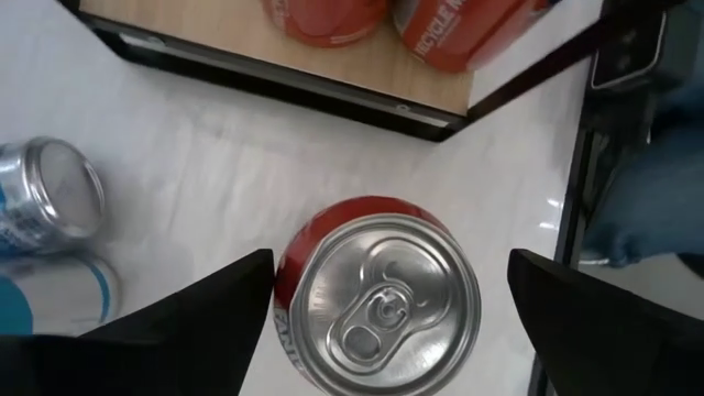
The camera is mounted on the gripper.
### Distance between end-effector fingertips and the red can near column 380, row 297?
1.5 cm.

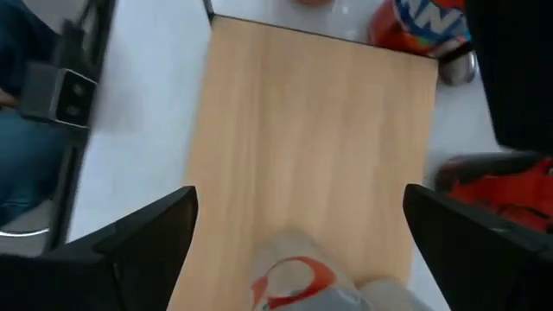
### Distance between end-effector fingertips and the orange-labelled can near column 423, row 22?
17.7 cm.

